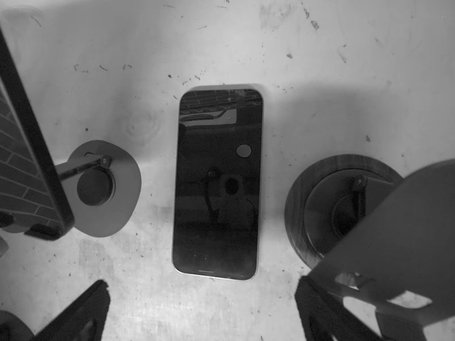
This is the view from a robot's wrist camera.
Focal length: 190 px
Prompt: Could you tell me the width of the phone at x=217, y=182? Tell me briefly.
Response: Looks like 7.0 centimetres.

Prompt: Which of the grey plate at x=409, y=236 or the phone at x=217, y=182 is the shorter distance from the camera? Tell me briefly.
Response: Closer: the grey plate

